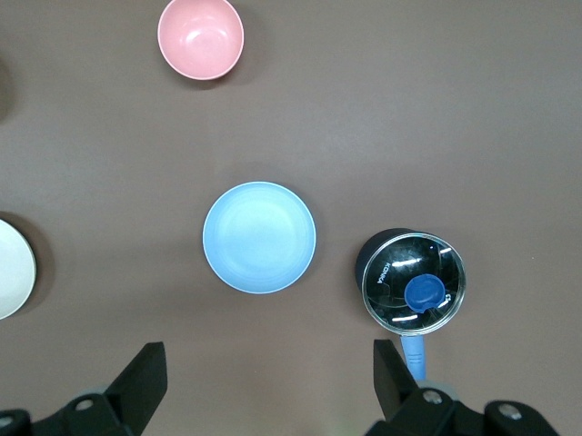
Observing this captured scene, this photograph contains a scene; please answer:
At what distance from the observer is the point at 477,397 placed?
0.687 m

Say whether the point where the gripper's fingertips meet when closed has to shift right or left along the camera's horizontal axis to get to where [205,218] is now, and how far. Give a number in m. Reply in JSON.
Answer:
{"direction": "left", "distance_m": 0.148}

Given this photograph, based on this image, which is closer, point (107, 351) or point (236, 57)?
point (236, 57)

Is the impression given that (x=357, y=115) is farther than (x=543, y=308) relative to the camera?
No

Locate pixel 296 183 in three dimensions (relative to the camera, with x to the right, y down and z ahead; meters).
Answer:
(0.006, -0.066, 0.637)

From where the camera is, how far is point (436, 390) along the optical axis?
10.6 centimetres

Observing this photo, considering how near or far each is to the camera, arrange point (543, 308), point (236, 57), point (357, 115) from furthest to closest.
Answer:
point (543, 308), point (357, 115), point (236, 57)

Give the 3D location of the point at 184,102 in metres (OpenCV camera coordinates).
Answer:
(-0.192, -0.207, 0.618)

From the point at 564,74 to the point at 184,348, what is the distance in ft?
2.798

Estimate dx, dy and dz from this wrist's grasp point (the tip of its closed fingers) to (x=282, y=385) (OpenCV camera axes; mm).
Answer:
(-10, 261, 512)

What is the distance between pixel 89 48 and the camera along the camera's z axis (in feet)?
1.983

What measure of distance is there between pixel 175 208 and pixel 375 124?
0.389 meters

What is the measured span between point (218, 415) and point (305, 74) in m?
0.661

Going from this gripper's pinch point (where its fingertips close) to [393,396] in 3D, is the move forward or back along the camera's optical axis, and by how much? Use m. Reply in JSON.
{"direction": "back", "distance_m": 0.046}

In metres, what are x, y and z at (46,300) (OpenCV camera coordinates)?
(-0.461, 0.151, 0.651)

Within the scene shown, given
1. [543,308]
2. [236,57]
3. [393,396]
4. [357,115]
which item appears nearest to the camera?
[393,396]

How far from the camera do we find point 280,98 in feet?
2.031

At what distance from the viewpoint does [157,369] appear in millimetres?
141

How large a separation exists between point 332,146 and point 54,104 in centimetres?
49.7

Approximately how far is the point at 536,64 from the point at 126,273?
0.830 metres

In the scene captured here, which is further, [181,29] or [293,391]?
[293,391]

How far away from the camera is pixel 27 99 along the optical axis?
61.3cm

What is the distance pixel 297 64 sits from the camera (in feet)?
2.009

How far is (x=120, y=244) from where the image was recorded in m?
0.643

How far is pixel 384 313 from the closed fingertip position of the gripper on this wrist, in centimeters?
45.0

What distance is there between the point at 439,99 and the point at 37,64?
0.707m

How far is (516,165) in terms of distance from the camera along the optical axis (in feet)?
2.090
